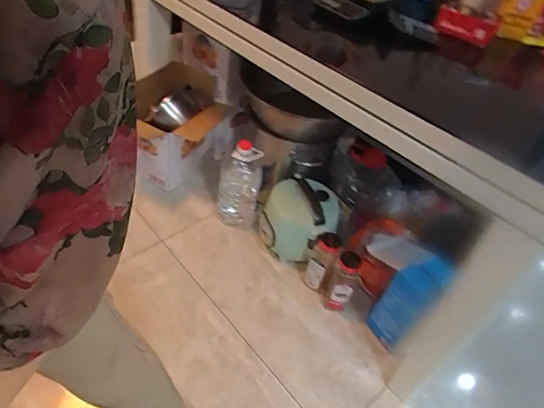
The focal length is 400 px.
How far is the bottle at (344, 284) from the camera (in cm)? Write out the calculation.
Edge pixels: (354, 252), (331, 310)
Actual size: about 19.5 cm
Apparent size = sqrt((354 - 331)^2 + (310 - 252)^2) = 62 px
Depth = focal length * actual size / apparent size = 400 * 19.5 / 62 = 125.8 cm
